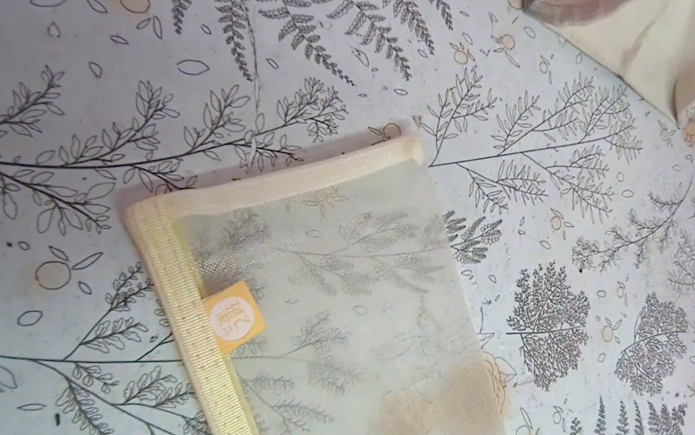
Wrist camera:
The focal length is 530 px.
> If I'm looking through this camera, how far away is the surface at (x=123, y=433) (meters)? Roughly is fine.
0.21
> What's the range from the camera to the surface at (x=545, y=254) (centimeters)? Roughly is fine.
27
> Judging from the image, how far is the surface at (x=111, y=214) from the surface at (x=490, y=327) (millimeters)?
166
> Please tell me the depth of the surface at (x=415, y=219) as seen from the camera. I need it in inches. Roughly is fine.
10
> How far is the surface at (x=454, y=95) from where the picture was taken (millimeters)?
260
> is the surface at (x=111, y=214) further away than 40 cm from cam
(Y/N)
N.
